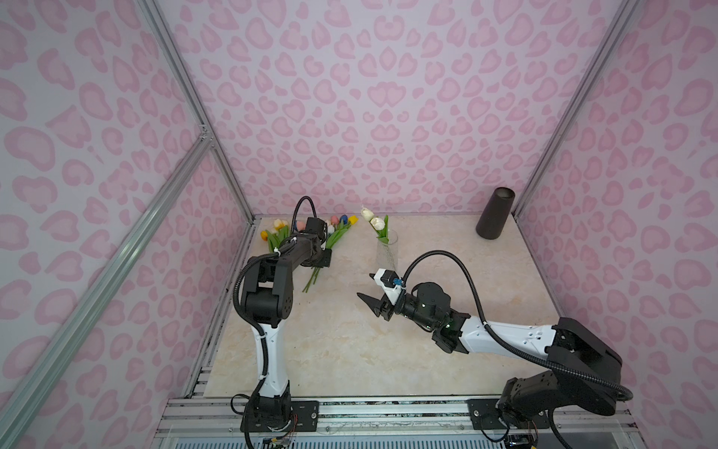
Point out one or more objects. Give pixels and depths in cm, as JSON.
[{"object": "diagonal aluminium frame bar", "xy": [167, 189], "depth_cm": 74.6}, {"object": "yellow tulip", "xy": [351, 221], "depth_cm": 117.6}, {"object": "black tapered vase", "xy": [492, 221], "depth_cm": 110.0}]
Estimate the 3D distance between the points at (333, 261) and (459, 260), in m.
0.57
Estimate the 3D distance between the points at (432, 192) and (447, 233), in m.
0.18
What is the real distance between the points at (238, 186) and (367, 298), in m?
0.75
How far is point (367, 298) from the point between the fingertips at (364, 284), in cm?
5.9
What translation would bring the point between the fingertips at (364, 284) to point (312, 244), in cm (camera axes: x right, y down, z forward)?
-14.5, -10.6, 2.9
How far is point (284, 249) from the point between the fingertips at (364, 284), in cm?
22.6
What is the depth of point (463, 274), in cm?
62.4
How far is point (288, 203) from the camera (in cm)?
120.8
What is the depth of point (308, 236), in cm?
78.1
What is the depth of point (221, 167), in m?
1.03
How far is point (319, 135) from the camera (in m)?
0.98
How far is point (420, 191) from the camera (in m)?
1.18
